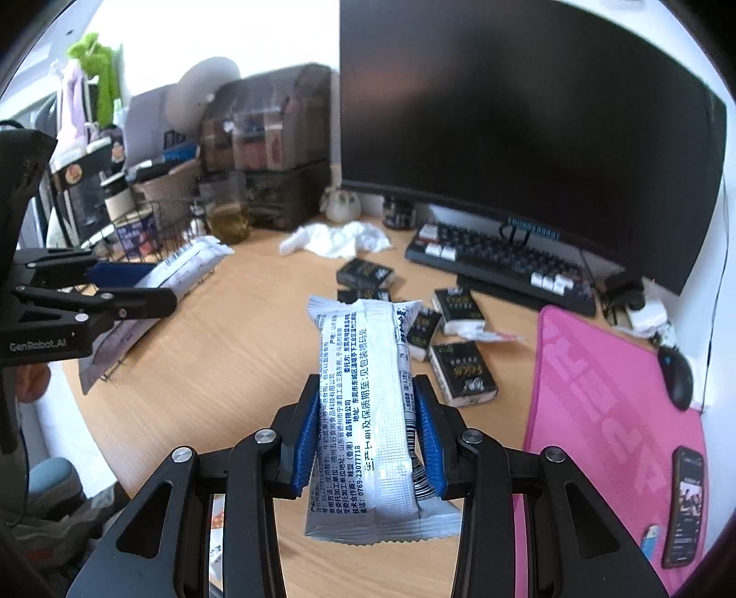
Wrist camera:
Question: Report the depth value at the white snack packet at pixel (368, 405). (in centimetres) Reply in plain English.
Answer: Along the camera's viewing axis, the white snack packet at pixel (368, 405) is 9.6 centimetres out.

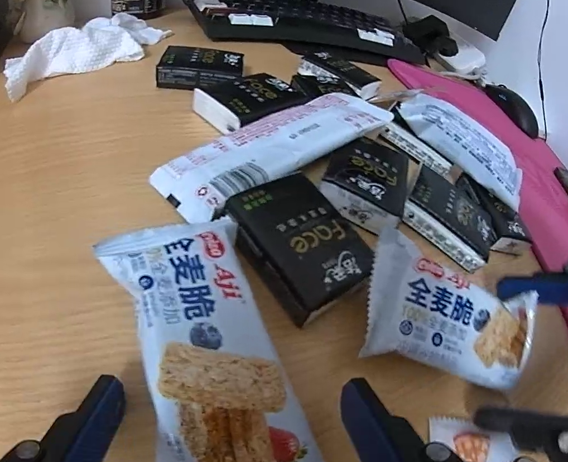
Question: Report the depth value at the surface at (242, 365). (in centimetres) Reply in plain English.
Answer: Along the camera's viewing axis, the surface at (242, 365) is 9.9 centimetres out.

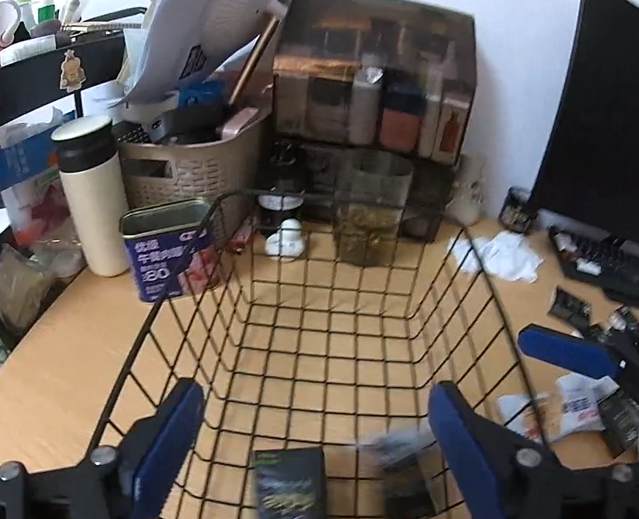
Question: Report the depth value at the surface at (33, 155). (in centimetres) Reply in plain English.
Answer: Along the camera's viewing axis, the surface at (33, 155) is 41.2 centimetres out.

